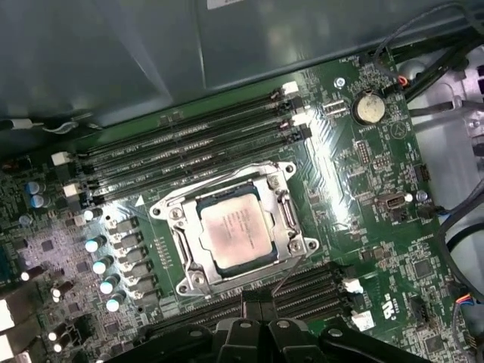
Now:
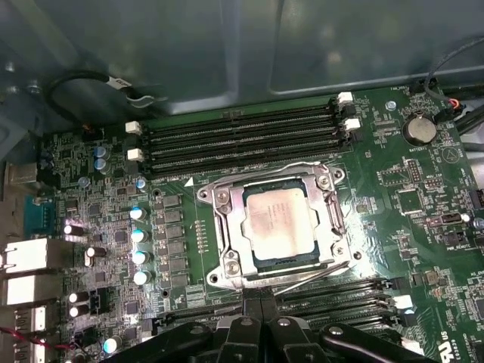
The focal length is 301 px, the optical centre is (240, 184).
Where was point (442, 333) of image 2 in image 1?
[386, 295]
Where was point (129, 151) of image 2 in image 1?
[65, 188]
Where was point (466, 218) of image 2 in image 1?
[409, 198]
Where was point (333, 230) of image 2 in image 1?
[288, 228]
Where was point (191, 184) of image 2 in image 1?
[142, 202]
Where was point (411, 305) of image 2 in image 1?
[359, 287]
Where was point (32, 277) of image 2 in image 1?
[5, 335]
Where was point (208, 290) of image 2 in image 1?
[180, 300]
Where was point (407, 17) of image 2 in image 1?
[350, 11]
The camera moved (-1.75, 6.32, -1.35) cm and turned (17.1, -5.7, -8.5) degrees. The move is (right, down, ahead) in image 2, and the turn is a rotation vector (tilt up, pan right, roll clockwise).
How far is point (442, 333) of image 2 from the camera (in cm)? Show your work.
Match in image 1: (386, 295)
Lens distortion: small
With the camera's turn undone = (386, 295) rotated by (-17.1, 5.7, 8.5) degrees = (429, 456)
Disparity in y = 456 - 333 = 123 px
Pixels from centre = 456 - 184 = 272 px
Depth = (focal length * move down - pixels from centre * move ahead) / disparity = (301 * 6.32 - 272 * (-1.35)) / 123 = (1902.32 - (-367.2)) / 123 = 2269.52 / 123 = 18.5 cm
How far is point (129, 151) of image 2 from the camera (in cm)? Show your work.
Match in image 1: (65, 188)
Lens distortion: small
With the camera's turn undone = (65, 188) rotated by (-17.1, 5.7, 8.5) degrees = (92, 254)
Disparity in y = 254 - 151 = 103 px
Pixels from centre = 254 - 184 = 70 px
Depth = (focal length * move down - pixels from centre * move ahead) / disparity = (301 * 6.32 - 70 * (-1.35)) / 103 = (1902.32 - (-94.5)) / 103 = 1996.82 / 103 = 19.4 cm
